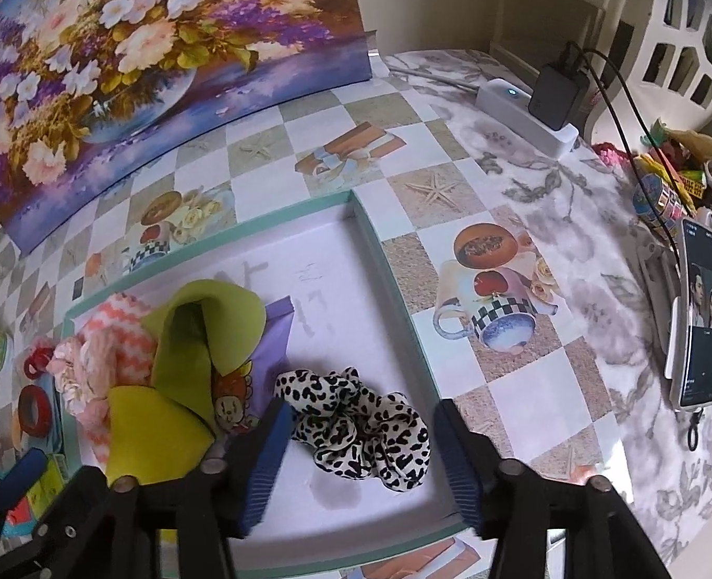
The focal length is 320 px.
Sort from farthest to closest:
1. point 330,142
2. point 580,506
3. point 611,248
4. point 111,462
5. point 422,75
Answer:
point 422,75
point 330,142
point 611,248
point 111,462
point 580,506

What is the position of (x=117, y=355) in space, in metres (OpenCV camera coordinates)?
(-0.170, 0.042, 0.179)

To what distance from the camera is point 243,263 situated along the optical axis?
0.239 m

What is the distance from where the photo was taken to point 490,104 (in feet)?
0.946

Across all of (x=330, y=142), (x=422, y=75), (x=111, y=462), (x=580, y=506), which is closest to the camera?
(x=580, y=506)

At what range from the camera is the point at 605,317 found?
0.197 meters

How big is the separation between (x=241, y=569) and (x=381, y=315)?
0.197m

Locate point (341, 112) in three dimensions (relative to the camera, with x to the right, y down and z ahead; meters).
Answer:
(-0.016, -0.191, 0.308)

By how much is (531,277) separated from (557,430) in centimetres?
11.3

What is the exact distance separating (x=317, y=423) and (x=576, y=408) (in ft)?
0.574

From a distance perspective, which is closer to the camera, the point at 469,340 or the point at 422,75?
the point at 469,340

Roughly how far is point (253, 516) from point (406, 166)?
274mm

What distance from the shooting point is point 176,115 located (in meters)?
0.297

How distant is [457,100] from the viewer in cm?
31.2

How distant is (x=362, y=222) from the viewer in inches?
8.86

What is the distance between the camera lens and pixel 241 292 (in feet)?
0.480

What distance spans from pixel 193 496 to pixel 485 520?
0.073 meters

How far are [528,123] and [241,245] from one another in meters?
0.301

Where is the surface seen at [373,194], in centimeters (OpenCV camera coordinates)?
(1.4, -7.9, 25.9)

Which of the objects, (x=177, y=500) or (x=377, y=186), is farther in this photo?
(x=377, y=186)

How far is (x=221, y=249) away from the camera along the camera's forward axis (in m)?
0.232

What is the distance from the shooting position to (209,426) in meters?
0.162

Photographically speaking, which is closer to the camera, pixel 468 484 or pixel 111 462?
pixel 468 484
